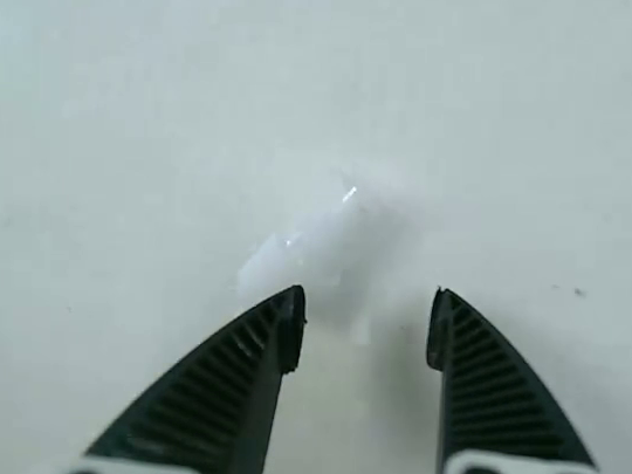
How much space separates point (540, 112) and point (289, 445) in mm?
139

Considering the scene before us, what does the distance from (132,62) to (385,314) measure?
123 mm

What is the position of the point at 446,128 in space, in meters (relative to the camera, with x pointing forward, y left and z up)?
(0.160, -0.040, 0.033)

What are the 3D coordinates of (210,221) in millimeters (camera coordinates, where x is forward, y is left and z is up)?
(188, 37, 5)

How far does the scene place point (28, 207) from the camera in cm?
21.6

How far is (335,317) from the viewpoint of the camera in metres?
0.176

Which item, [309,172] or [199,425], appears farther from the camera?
[309,172]

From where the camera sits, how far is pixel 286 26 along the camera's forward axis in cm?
16.9

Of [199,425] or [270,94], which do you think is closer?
[199,425]

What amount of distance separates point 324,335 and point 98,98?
0.118 metres

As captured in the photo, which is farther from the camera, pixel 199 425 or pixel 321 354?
pixel 321 354

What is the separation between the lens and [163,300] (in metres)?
0.200

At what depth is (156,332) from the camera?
0.204 m

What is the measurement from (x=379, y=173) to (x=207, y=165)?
0.061m

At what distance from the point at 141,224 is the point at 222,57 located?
6.7cm

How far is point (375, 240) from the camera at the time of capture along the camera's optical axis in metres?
0.169

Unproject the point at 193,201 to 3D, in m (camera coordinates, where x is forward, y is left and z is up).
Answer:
(0.190, 0.043, 0.012)

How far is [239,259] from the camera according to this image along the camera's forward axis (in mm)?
186

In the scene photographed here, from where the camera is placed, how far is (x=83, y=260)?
0.210 m

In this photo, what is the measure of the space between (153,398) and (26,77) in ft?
0.550

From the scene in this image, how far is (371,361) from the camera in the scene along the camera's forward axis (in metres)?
0.173
